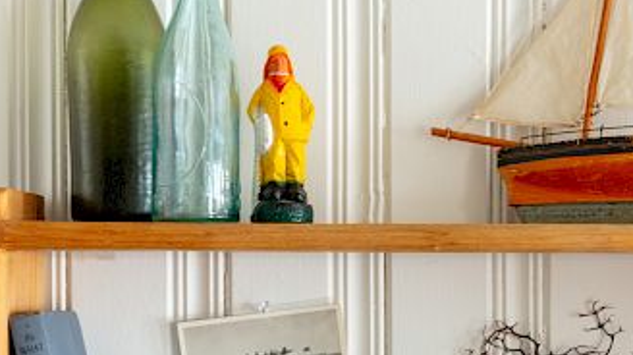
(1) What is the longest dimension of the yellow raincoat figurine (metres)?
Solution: 0.14 meters
